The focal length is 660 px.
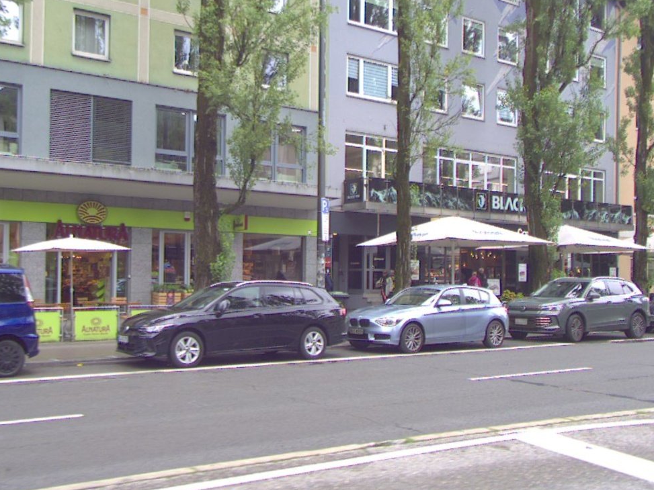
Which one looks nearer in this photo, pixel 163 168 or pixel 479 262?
pixel 163 168

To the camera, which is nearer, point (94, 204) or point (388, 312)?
point (388, 312)

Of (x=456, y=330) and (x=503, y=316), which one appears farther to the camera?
(x=503, y=316)

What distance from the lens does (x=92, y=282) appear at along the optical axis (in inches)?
969

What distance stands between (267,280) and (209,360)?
14398 millimetres

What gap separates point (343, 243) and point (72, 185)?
13.2 meters

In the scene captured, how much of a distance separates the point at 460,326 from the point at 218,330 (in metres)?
6.20

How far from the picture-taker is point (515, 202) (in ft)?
105

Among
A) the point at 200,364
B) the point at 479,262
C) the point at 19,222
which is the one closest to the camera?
the point at 200,364

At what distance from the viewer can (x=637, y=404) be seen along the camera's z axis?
25.3ft

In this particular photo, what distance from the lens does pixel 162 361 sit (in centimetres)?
1120

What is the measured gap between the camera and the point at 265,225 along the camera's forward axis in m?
25.1

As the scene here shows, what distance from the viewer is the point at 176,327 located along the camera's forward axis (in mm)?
11103

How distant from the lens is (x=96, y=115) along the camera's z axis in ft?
69.7

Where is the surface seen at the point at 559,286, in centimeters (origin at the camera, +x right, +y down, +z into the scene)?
(647, 114, 1994)

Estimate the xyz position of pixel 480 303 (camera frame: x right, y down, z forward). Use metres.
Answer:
(3.47, 1.31, 16.01)

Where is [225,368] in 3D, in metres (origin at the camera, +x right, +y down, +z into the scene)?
(-1.65, 1.93, 10.57)

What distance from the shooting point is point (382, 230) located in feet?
82.8

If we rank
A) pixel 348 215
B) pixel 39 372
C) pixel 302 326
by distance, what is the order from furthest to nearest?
pixel 348 215, pixel 302 326, pixel 39 372

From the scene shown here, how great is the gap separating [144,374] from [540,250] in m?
19.4

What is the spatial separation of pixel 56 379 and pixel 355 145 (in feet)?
80.8

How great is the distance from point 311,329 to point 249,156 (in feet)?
21.4

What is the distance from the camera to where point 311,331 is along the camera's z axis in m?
12.8
